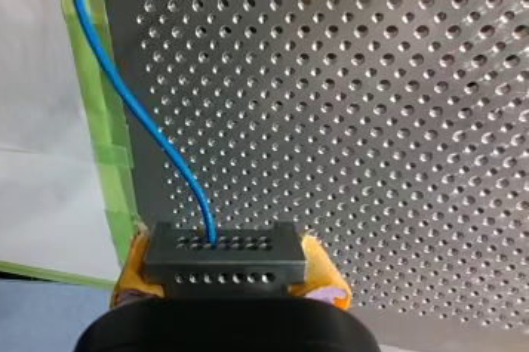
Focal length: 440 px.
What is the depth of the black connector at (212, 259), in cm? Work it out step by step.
Real size ≈ 4.0 cm
Opposite edges: (144, 259), (304, 259)
Size in the image = 304 - 144 = 160 px
Depth = focal length · real size / size in the image = 440 · 4.0 / 160 = 11.0 cm
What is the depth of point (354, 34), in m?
0.321
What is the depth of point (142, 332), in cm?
7.8
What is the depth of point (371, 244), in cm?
43.2
